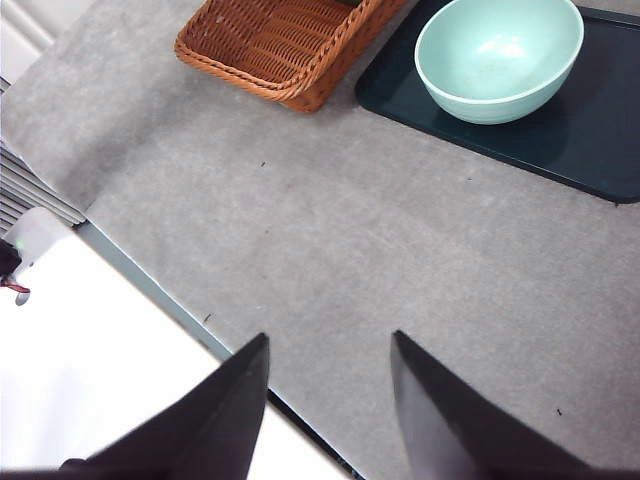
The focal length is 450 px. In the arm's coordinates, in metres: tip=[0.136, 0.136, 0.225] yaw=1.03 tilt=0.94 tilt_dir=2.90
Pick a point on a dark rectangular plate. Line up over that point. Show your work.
Dark rectangular plate: at (590, 140)
Spot straight below the gripper: (445, 433)
Gap right in the picture ≈ 0.132 m
Gap up in the picture ≈ 0.200 m
Picture right, in the arm's axes = (cos(yaw), sin(yaw)) = (cos(1.03), sin(1.03)) = (0.515, 0.857)
Picture up, in the arm's axes = (-sin(yaw), cos(yaw)) = (-0.857, 0.515)
Move = gap right × picture right + gap up × picture up = 0.132 × (0.515, 0.857) + 0.200 × (-0.857, 0.515) = (-0.103, 0.216) m
Goal = tip + move = (0.136, 0.136) + (-0.103, 0.216) = (0.033, 0.352) m
Length of the move = √((-0.103)² + 0.216²) = 0.239 m
Lined up to begin with (within 0.02 m)? 0.239 ≥ 0.02, so no
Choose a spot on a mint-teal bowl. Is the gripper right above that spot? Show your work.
Mint-teal bowl: at (498, 55)
Spot straight below the gripper: (445, 433)
Gap right in the picture ≈ 0.083 m
Gap up in the picture ≈ 0.298 m
Picture right, in the arm's axes = (cos(yaw), sin(yaw)) = (cos(1.03), sin(1.03)) = (0.515, 0.857)
Picture up, in the arm's axes = (-sin(yaw), cos(yaw)) = (-0.857, 0.515)
Move = gap right × picture right + gap up × picture up = 0.083 × (0.515, 0.857) + 0.298 × (-0.857, 0.515) = (-0.213, 0.225) m
Goal = tip + move = (0.136, 0.136) + (-0.213, 0.225) = (-0.077, 0.361) m
Length of the move = √((-0.213)² + 0.225²) = 0.310 m
Lined up (within 0.02 m)? 0.310 ≥ 0.02, so no
